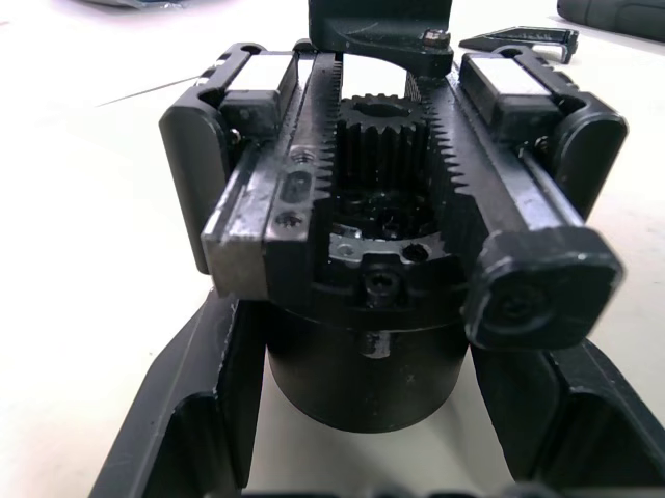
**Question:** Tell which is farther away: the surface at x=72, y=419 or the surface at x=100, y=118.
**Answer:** The surface at x=100, y=118.

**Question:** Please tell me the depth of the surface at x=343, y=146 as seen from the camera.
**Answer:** 0.071 m.

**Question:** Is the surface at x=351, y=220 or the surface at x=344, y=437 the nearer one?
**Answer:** The surface at x=351, y=220.

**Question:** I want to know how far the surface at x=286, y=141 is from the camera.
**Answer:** 0.059 m.

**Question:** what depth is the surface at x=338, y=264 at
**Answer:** 0.056 m.

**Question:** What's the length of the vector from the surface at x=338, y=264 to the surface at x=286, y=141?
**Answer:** 0.019 m.

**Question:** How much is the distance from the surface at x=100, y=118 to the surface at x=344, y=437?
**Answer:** 0.212 m.

